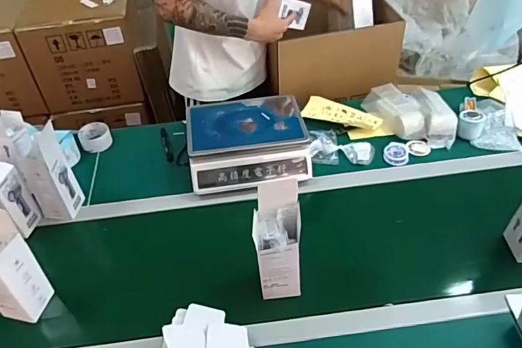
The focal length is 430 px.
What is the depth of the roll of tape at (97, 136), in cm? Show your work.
Opposite edges: (77, 137), (112, 137)
True size ≈ 9.6 cm
Size in the image = 112 - 77 = 35 px
Depth = focal length · true size / size in the image = 430 · 9.6 / 35 = 117.9 cm
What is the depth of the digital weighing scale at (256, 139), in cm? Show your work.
Opposite edges: (187, 153), (309, 139)
True size ≈ 30.1 cm
Size in the image = √((309 - 187)² + (153 - 139)²) = 123 px
Depth = focal length · true size / size in the image = 430 · 30.1 / 123 = 105.2 cm
